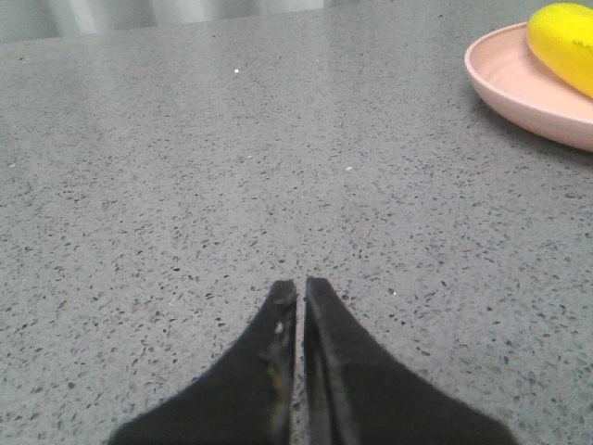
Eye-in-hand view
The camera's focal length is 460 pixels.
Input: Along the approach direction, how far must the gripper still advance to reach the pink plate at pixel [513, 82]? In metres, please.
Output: About 0.22 metres.
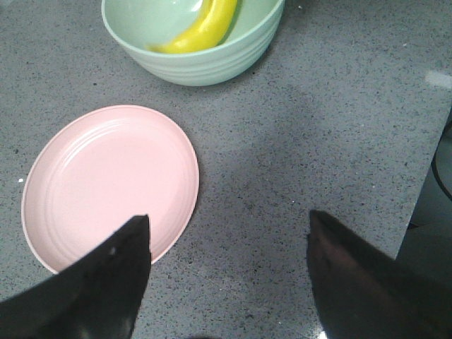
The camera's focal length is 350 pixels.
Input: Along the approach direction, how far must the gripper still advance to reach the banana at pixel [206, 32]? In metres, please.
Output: About 0.32 metres.
